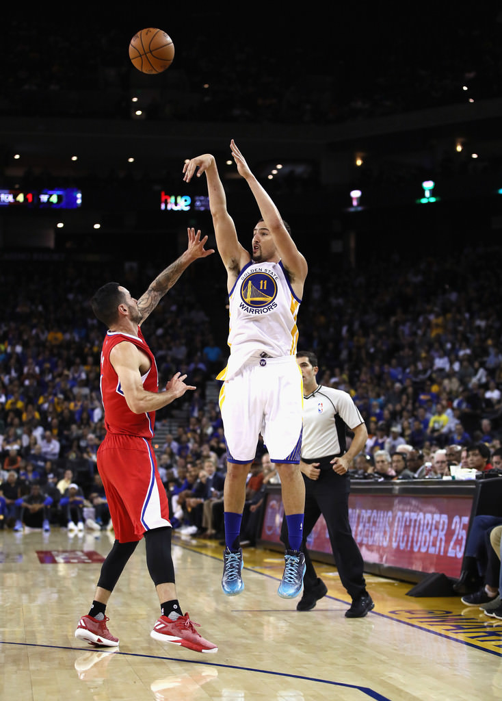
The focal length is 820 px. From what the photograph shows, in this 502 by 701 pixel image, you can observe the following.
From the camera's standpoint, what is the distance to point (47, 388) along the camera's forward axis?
925 inches

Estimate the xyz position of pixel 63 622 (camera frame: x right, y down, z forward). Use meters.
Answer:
(-1.59, 2.30, 6.91)

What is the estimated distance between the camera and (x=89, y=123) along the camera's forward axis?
29.3 metres

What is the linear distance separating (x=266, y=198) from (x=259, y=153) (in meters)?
26.6

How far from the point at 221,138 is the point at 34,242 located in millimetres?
8786

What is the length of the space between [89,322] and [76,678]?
912 inches

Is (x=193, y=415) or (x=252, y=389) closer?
(x=252, y=389)

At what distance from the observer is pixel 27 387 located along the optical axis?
75.4ft

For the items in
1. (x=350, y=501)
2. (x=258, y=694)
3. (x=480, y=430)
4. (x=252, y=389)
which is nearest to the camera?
(x=258, y=694)

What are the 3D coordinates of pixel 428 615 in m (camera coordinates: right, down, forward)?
(1.61, 2.40, 7.43)

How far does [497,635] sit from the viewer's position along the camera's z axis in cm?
639

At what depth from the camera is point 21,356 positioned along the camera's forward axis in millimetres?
25203

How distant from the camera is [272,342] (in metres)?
5.55

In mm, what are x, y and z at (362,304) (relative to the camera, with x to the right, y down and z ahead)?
(3788, -1573, 27844)

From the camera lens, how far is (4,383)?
76.2 feet

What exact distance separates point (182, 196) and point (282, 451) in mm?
24132

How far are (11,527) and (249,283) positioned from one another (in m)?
14.2

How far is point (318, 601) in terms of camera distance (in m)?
8.44

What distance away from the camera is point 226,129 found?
29656 mm

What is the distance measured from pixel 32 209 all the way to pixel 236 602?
73.7ft

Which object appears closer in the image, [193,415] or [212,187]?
[212,187]

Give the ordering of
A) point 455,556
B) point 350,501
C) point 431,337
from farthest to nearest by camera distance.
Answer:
point 431,337 → point 350,501 → point 455,556
